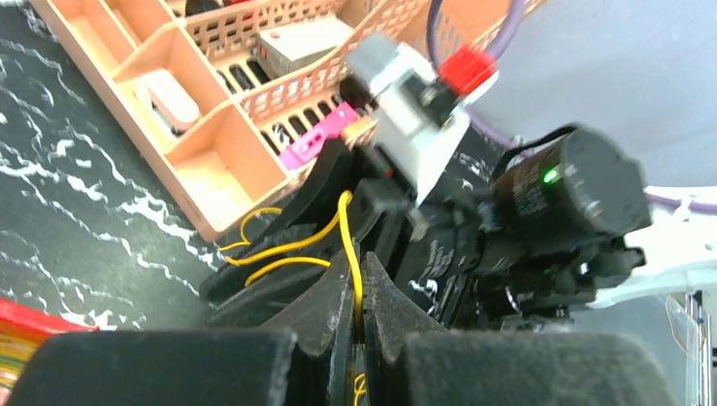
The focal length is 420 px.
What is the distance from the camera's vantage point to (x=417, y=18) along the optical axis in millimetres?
483

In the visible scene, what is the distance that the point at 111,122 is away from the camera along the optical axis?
38.4cm

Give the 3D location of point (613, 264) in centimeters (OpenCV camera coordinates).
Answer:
(16.5, 3.9, 26.7)

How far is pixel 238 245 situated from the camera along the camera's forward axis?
0.405 m

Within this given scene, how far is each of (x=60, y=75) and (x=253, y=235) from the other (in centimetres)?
22.5

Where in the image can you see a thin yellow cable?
(345, 230)

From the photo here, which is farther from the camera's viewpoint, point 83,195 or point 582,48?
point 582,48

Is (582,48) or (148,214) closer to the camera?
(148,214)

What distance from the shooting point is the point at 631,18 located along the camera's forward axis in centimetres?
48.8

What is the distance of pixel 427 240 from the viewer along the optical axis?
214 mm

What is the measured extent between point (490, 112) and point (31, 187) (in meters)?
0.595

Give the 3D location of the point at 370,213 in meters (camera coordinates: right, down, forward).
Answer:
(0.006, 0.005, 0.192)

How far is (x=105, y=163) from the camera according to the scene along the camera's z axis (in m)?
0.371

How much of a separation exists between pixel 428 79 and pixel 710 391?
0.929m

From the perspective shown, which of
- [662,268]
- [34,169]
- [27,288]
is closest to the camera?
[662,268]

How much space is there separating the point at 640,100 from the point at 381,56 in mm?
522

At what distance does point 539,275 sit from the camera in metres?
0.279

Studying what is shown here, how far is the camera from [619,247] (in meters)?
0.270
